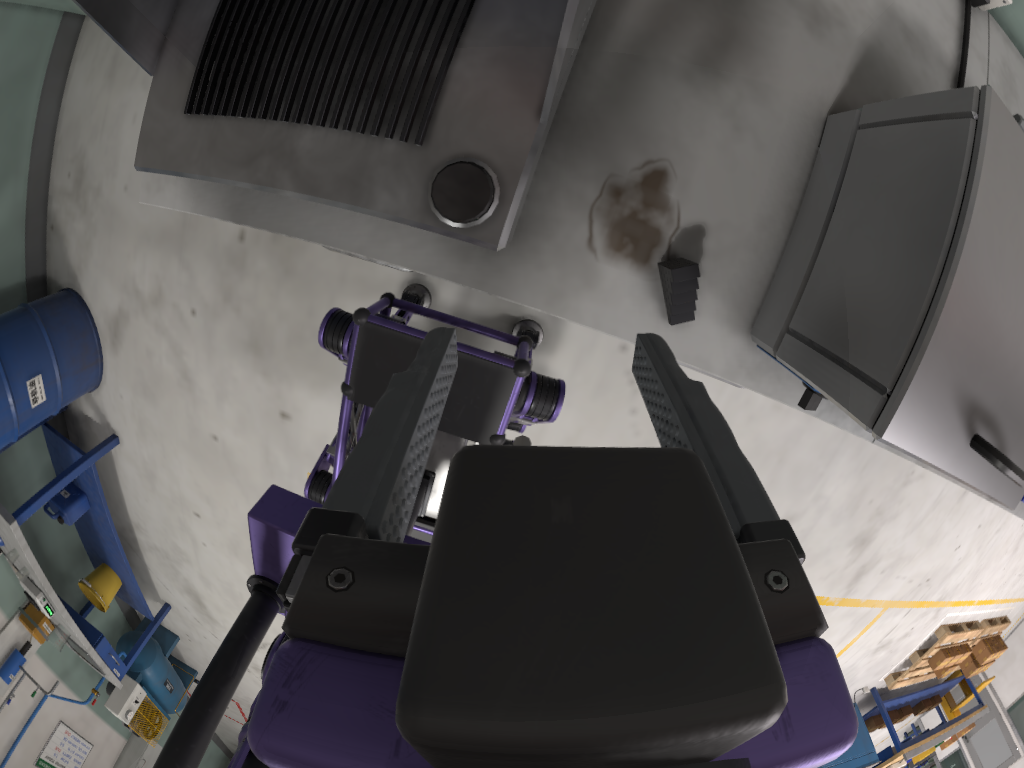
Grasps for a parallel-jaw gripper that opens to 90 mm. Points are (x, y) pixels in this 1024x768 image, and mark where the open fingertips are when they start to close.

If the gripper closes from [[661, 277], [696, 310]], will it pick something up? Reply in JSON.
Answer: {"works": false, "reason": "finger_hits_object"}

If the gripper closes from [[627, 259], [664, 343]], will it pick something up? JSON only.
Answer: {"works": false, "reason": "misses"}

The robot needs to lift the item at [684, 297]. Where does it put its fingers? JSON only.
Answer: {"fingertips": [[655, 300], [702, 289]]}

